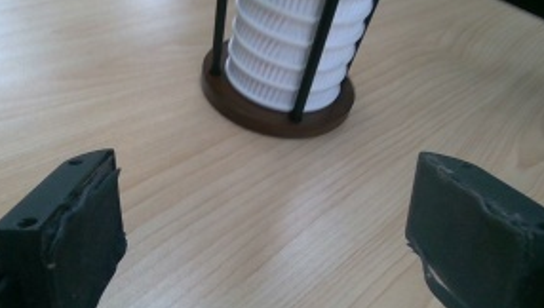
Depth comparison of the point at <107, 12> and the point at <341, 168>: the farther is the point at <107, 12>.
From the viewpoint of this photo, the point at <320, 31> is 0.22 m away.
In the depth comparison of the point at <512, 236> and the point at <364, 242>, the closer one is the point at <512, 236>.
